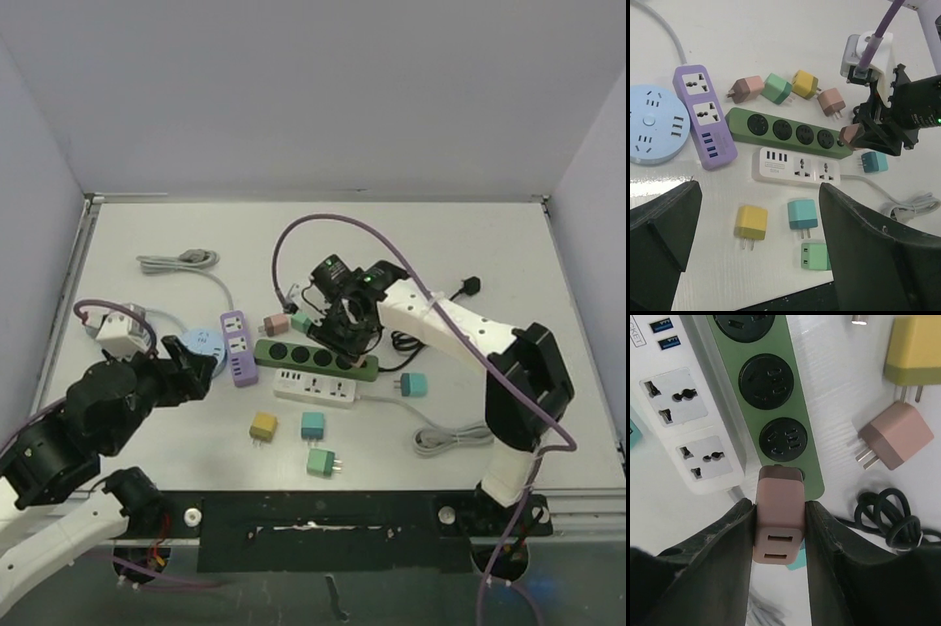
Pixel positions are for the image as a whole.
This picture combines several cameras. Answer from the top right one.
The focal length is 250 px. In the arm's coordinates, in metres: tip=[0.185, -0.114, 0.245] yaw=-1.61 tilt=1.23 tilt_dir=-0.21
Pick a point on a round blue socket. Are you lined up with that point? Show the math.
Round blue socket: pixel (645, 123)
Going straight down, the gripper lands at: (692, 214)
Error right in the picture ≈ -0.076 m
Error up in the picture ≈ 0.113 m
Picture right, in the arm's axes = (cos(yaw), sin(yaw)) = (cos(-1.61), sin(-1.61)) = (-0.039, -0.999)
Picture up, in the arm's axes = (-sin(yaw), cos(yaw)) = (0.999, -0.039)
Move = error right × picture right + error up × picture up = -0.076 × (-0.039, -0.999) + 0.113 × (0.999, -0.039) = (0.116, 0.072) m
Target = tip + move = (0.185, -0.114) + (0.116, 0.072) = (0.301, -0.042) m
Length of the move = √(0.116² + 0.072²) = 0.137 m
Lined up (within 0.02 m)? 0.137 ≥ 0.02, so no
